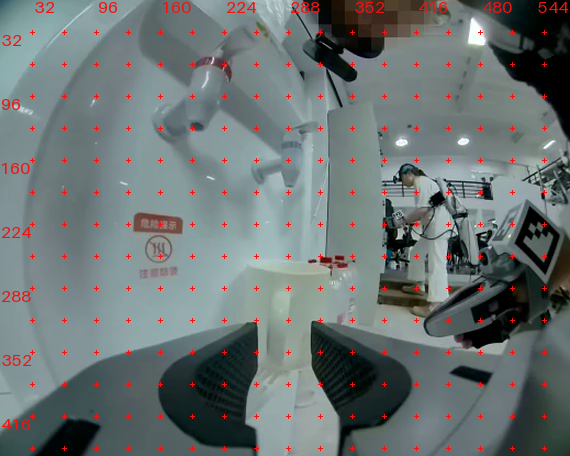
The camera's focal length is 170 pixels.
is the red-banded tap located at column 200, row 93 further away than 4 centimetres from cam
Yes
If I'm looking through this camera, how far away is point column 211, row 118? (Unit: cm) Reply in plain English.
Looks like 7.8 centimetres.
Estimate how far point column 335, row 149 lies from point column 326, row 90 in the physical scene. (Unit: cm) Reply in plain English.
I'd say 80.5 centimetres.
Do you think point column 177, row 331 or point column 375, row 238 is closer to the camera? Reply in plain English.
I'd say point column 177, row 331.
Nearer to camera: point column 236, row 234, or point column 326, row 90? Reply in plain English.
The nearer one is point column 236, row 234.
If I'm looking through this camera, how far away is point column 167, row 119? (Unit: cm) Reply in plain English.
Looks like 8.9 centimetres.
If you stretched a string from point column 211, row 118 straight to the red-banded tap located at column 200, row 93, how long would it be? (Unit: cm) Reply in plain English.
~1.4 centimetres
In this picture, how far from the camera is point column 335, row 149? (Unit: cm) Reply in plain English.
I'd say 137.9 centimetres.
